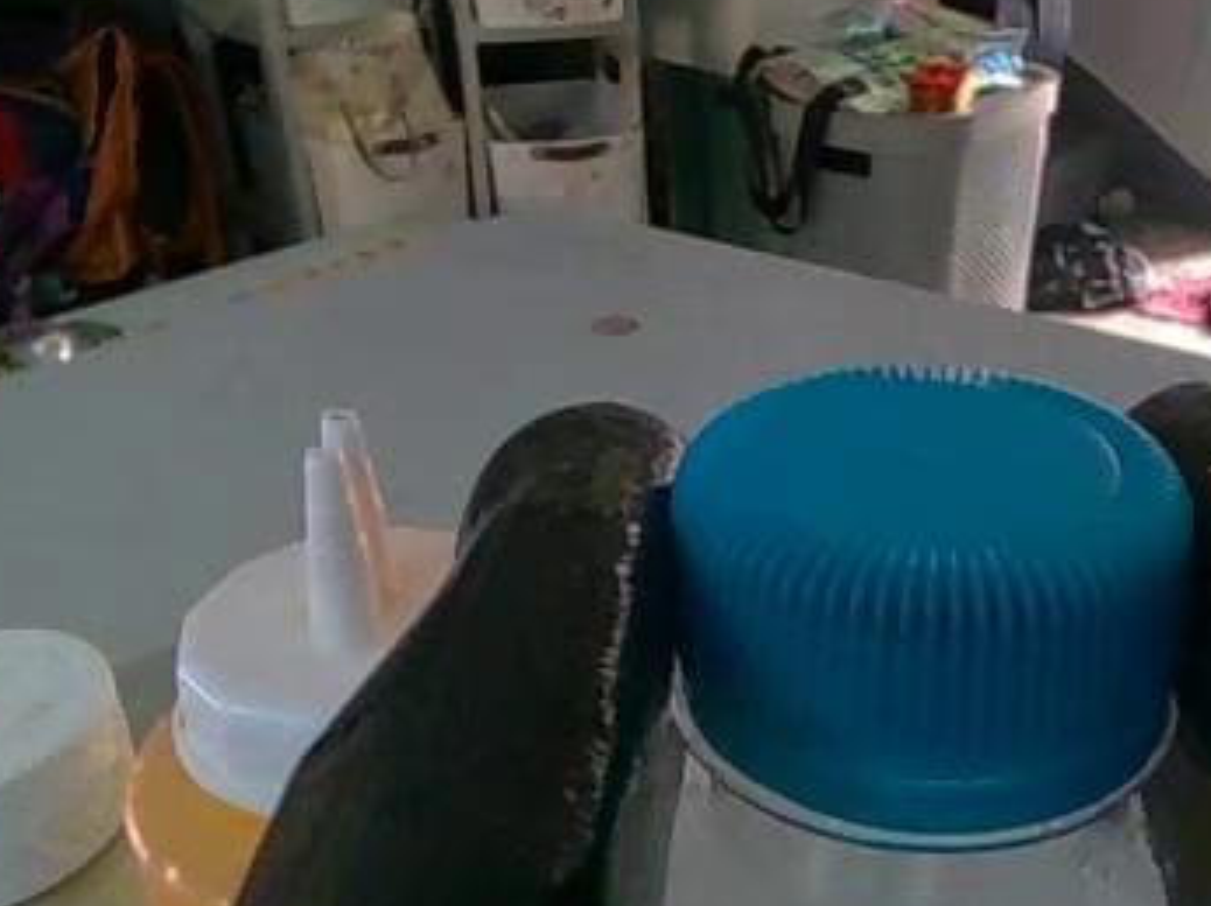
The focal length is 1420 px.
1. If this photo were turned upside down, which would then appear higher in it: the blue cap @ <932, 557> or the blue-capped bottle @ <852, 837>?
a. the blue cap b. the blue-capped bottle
b.
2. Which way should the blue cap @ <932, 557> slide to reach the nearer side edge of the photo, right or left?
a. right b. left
a.
